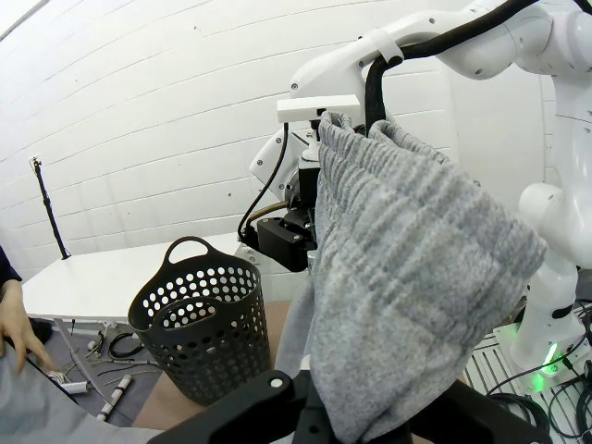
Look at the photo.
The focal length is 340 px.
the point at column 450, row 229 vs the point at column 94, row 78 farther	point at column 94, row 78
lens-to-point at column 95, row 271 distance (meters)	1.2
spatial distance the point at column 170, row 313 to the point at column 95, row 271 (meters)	0.9
